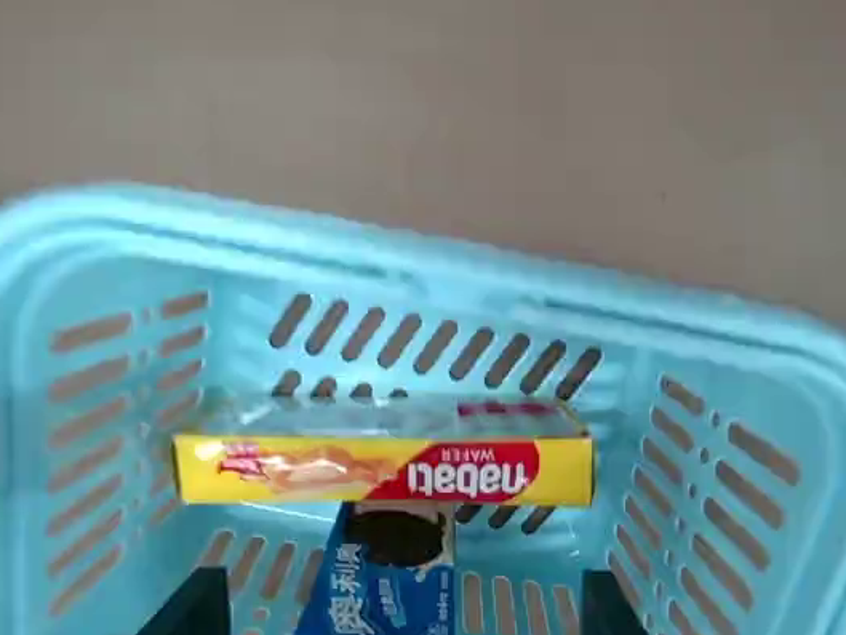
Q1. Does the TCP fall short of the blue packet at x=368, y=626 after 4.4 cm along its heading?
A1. yes

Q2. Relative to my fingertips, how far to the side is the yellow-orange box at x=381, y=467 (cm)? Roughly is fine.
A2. 2 cm left

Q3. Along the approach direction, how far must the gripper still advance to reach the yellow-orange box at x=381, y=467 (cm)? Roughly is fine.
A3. 13 cm

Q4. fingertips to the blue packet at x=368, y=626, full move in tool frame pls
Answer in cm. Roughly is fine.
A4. 2 cm left / 5 cm down / 8 cm forward

